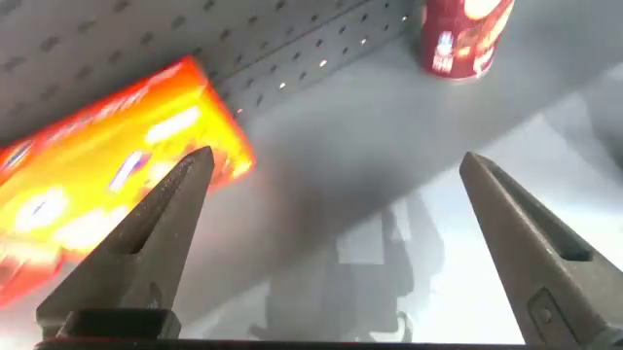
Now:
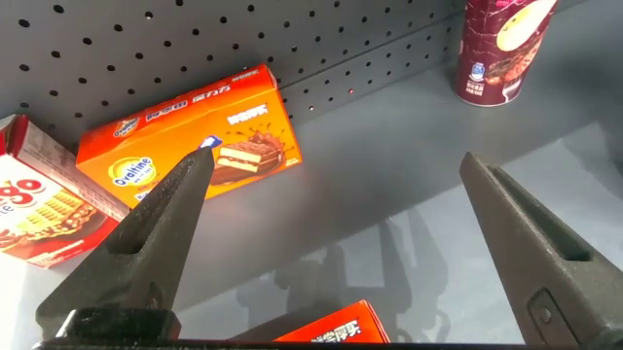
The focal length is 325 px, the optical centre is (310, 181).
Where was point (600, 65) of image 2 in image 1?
[576, 23]
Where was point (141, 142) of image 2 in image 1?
[40, 173]
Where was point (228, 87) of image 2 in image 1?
[145, 91]
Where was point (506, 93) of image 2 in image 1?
[478, 65]
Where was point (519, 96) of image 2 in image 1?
[492, 67]
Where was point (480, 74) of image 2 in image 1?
[448, 45]
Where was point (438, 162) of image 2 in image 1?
[408, 153]
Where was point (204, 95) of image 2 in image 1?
[115, 104]
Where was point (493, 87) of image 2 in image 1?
[463, 60]
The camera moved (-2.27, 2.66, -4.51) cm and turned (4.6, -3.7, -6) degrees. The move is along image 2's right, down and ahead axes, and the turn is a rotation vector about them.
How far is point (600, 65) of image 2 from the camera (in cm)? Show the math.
In image 1: (576, 23)
Lens distortion: small
With the camera's turn undone = (576, 23) rotated by (-4.6, 3.7, 6) degrees = (618, 76)
Disparity in x = 618 - 600 = 18 px
Pixels from centre = 618 - 310 = 308 px
Depth = (focal length * move right - pixels from centre * move ahead) / disparity = (325 * (-2.27) - 308 * (-4.51)) / 18 = (-737.75 - (-1389.08)) / 18 = 651.33 / 18 = 36.2 cm
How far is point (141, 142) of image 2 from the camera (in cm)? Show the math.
In image 1: (40, 173)
Lens distortion: small
With the camera's turn undone = (40, 173) rotated by (-4.6, 3.7, 6) degrees = (75, 173)
Disparity in x = 75 - 141 = -66 px
Pixels from centre = 75 - 310 = -235 px
Depth = (focal length * move right - pixels from centre * move ahead) / disparity = (325 * (-2.27) - (-235) * (-4.51)) / (-66) = (-737.75 - 1059.85) / (-66) = -1797.6 / (-66) = 27.2 cm
